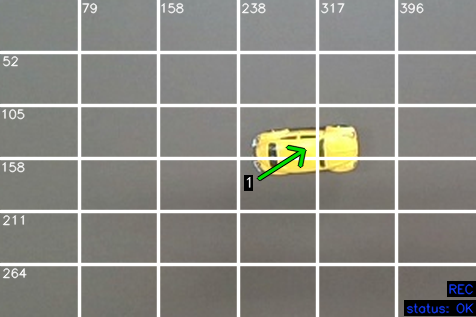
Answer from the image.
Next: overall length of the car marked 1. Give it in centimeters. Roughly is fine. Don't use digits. Eleven centimetres
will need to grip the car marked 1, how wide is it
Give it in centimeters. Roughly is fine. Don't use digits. Four centimetres
